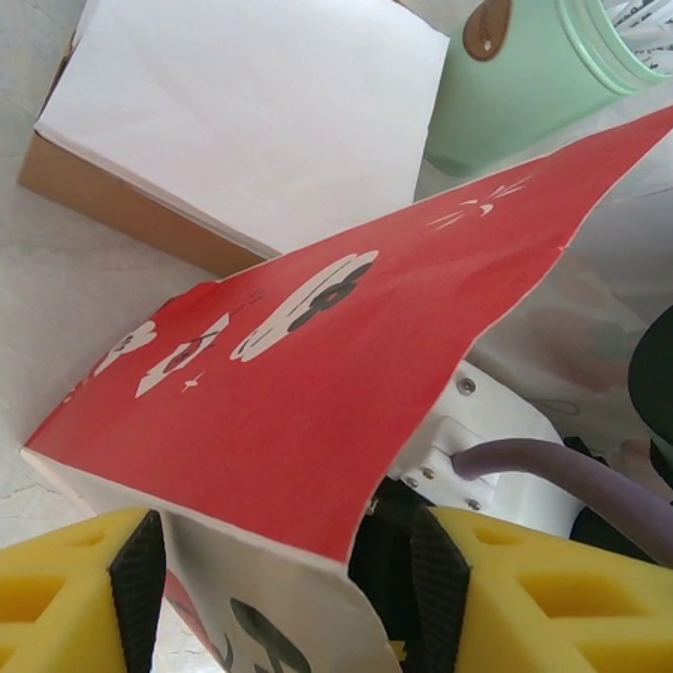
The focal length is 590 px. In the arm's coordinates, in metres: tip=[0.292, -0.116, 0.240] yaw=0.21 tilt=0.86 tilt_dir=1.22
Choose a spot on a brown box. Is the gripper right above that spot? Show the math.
Brown box: pixel (247, 90)
Where the gripper would land: (41, 488)
Gap right in the picture: about 0.072 m
Gap up in the picture: about 0.198 m
Picture right, in the arm's axes = (cos(yaw), sin(yaw)) = (cos(0.21), sin(0.21)) = (0.978, 0.208)
Picture up, in the arm's axes = (-sin(yaw), cos(yaw)) = (-0.208, 0.978)
Move = gap right * picture right + gap up * picture up = 0.072 * (0.978, 0.208) + 0.198 * (-0.208, 0.978) = (0.029, 0.209) m
New position = tip + move = (0.292, -0.116) + (0.029, 0.209) = (0.321, 0.093) m
Length of the move = sqrt(0.029^2 + 0.209^2) = 0.211 m
Lined up (within 0.02 m)? 0.211 >= 0.02, so no
